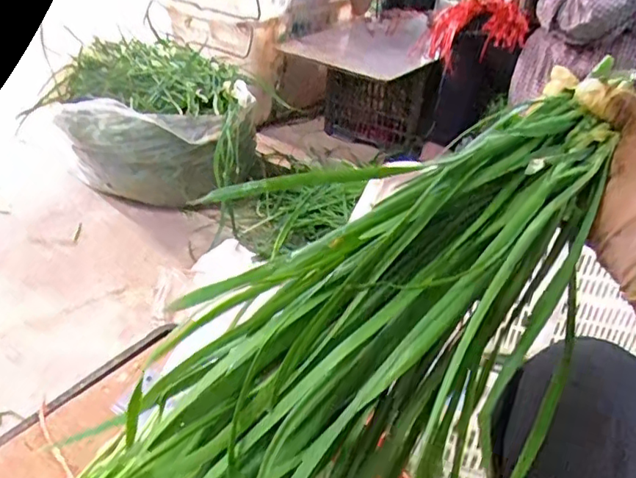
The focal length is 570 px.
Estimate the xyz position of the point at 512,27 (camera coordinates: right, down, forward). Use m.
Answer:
(0.614, -0.668, 1.817)

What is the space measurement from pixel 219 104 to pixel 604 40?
95.4 cm

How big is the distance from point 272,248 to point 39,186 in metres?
0.736

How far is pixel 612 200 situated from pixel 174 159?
1244 mm

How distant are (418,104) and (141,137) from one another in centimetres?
90.6

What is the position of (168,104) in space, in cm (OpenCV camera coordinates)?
(-36.8, -33.2, 141.4)

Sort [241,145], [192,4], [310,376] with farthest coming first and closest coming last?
[192,4]
[241,145]
[310,376]

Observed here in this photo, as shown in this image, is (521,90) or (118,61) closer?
(118,61)

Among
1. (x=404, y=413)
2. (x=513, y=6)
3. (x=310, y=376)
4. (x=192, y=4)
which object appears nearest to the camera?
(x=310, y=376)

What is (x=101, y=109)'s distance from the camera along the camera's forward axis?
53.80 inches

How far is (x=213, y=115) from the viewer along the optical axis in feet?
4.630

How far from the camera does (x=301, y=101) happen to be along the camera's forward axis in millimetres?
2131

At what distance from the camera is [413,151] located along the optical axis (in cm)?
182.6

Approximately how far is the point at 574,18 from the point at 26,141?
1.467 meters

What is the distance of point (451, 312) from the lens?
31.1cm

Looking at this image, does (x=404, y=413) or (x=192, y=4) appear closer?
(x=404, y=413)

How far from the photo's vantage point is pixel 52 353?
114.9 centimetres

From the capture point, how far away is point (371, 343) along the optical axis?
313 mm

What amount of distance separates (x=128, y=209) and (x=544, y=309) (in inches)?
53.54

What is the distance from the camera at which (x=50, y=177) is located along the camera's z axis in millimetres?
1626

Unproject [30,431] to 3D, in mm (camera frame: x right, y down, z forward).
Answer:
(-318, 213, 636)

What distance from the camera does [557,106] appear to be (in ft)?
1.223
